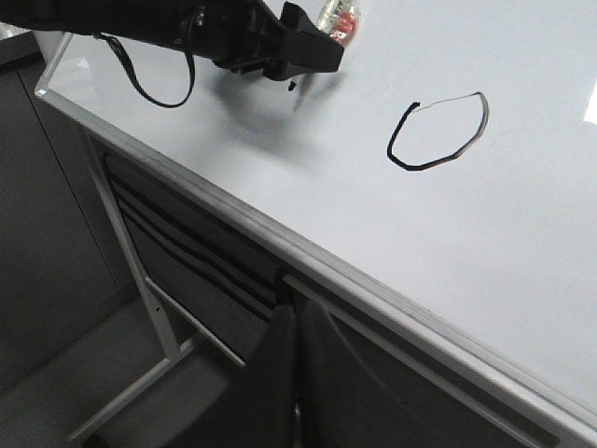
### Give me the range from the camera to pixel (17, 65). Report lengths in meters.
Roughly 0.844 meters.

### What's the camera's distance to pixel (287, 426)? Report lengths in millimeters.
Depth: 66 millimeters.

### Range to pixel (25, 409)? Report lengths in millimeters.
It's roughly 1192 millimeters from the lens.

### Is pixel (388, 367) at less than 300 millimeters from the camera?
no

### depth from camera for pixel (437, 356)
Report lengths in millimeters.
It's about 320 millimeters away.

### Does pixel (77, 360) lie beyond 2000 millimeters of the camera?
no

